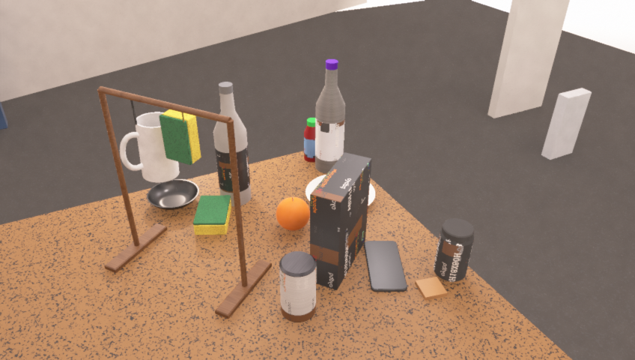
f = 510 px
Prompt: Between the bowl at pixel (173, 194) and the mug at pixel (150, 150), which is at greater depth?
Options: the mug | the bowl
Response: the bowl

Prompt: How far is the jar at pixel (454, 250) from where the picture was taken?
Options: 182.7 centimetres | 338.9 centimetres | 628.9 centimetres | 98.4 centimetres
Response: 98.4 centimetres

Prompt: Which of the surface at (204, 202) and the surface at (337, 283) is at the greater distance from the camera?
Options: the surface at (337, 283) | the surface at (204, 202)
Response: the surface at (204, 202)

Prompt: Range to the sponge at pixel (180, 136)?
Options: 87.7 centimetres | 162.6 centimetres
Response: 87.7 centimetres

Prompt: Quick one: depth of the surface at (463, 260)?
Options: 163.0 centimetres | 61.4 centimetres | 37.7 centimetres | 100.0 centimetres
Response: 100.0 centimetres

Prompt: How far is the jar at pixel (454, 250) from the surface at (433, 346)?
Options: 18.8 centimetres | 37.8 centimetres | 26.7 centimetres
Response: 18.8 centimetres

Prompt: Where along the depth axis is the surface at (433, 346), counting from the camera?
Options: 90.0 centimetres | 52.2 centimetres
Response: 90.0 centimetres

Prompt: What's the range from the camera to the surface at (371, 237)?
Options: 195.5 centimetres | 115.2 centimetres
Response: 115.2 centimetres

